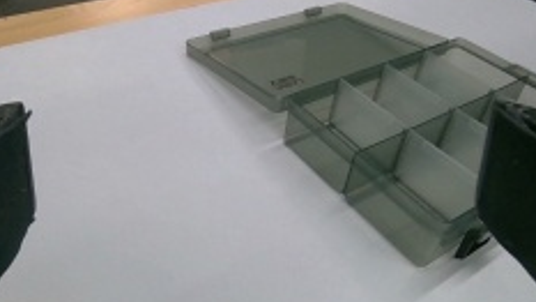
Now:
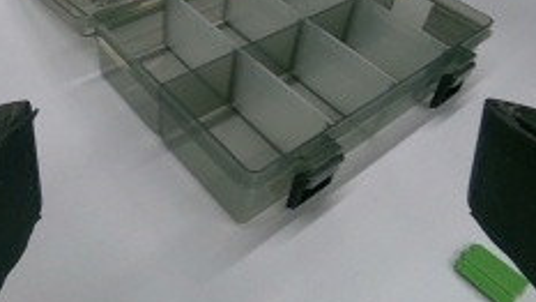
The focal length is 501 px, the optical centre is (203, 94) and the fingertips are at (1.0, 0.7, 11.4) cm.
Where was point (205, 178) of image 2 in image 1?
[387, 228]
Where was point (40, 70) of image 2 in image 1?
[234, 136]
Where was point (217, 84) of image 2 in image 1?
[383, 157]
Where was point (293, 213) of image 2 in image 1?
[460, 262]
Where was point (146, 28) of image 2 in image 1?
[319, 107]
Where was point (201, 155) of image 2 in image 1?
[388, 206]
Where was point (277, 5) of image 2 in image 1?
[428, 96]
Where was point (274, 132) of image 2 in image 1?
[437, 199]
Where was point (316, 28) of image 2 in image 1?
[465, 117]
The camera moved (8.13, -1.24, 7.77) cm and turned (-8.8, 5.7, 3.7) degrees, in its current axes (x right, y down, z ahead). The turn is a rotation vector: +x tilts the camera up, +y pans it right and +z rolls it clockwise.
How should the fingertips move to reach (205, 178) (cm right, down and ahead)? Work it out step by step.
Same point in image 1: (387, 228)
Lens distortion: small
Corrected for the turn = (387, 228) rotated by (8.8, -5.7, -3.7) degrees = (334, 136)
Shift in x = 334 - 205 = 129 px
Pixels from centre = 334 - 203 = 131 px
Depth = (focal length · move right - pixels from centre · move ahead) / shift = (501 · 8.13 - 131 · 7.77) / 129 = (4073.13 - 1017.87) / 129 = 3055.26 / 129 = 23.7 cm
Right of the camera = (x - centre x) · depth / focal length = (205 - 203) · 23.7 / 501 = 0.1 cm
Down from the camera = (y - centre y) · depth / focal length = (178 - 94) · 23.7 / 501 = 4.0 cm
Offset = (right, down, depth) - fingertips = (0.1, 4.0, 23.7) - (1.0, 0.7, 11.4) = (-0.9, 3.3, 12.3) cm
Between the fingers? no
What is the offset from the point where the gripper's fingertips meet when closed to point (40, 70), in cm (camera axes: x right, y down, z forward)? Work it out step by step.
Same point in image 1: (234, 136)
Lens distortion: small
Corrected for the turn = (234, 136) rotated by (8.8, -5.7, -3.7) degrees = (184, 58)
Shift in x = 184 - 40 = 144 px
Pixels from centre = 184 - 203 = -19 px
Depth = (focal length · move right - pixels from centre · move ahead) / shift = (501 · 8.13 - (-19) · 7.77) / 144 = (4073.13 - (-147.63)) / 144 = 4220.76 / 144 = 29.3 cm
Right of the camera = (x - centre x) · depth / focal length = (40 - 203) · 29.3 / 501 = -9.5 cm
Down from the camera = (y - centre y) · depth / focal length = (70 - 94) · 29.3 / 501 = -1.4 cm
Offset = (right, down, depth) - fingertips = (-9.5, -1.4, 29.3) - (1.0, 0.7, 11.4) = (-10.5, -2.1, 17.9) cm
Between the fingers? no
